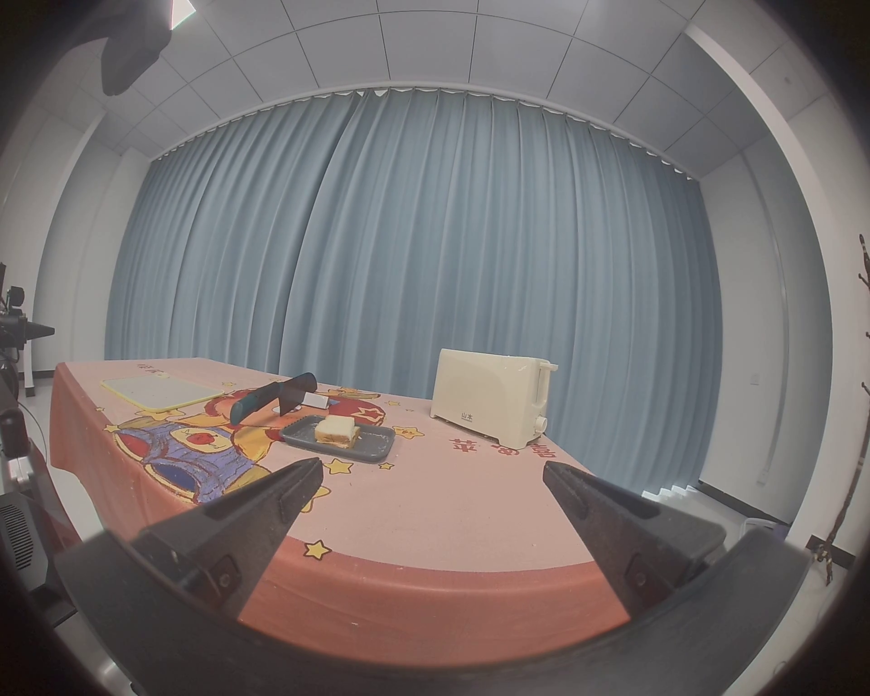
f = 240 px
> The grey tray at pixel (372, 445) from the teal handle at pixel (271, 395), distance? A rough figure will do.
roughly 0.17 meters
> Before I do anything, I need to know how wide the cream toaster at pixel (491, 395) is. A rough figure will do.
roughly 0.15 meters
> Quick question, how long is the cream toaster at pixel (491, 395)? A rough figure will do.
roughly 0.23 meters
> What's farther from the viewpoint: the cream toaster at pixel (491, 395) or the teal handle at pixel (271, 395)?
the cream toaster
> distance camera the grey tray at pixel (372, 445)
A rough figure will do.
roughly 0.32 meters
